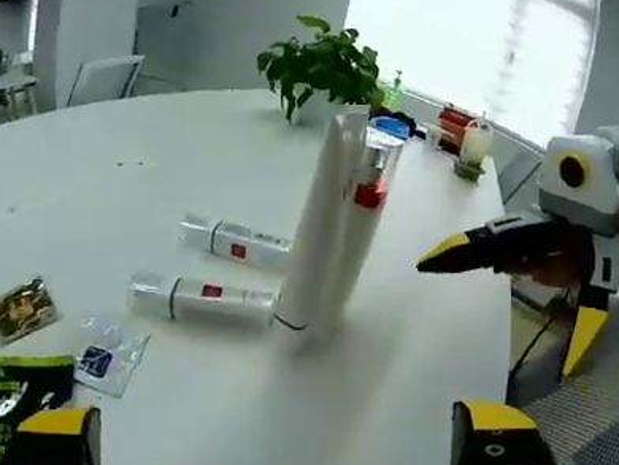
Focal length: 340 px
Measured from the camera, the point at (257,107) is 1.129 m away.
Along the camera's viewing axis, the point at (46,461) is 0.049 m out.
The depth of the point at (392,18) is 2.029 m.
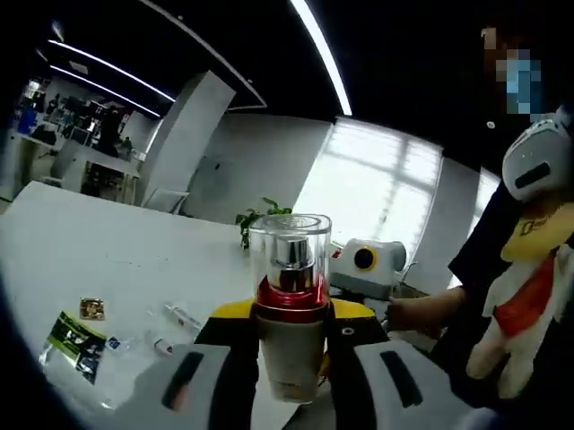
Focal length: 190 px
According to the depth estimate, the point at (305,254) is 0.085 m from the camera.
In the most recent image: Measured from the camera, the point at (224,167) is 3.311 m away.
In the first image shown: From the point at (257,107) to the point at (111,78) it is 0.585 m.
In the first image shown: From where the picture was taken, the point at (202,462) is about 0.162 m away.
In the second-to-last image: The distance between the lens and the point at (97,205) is 0.371 m.
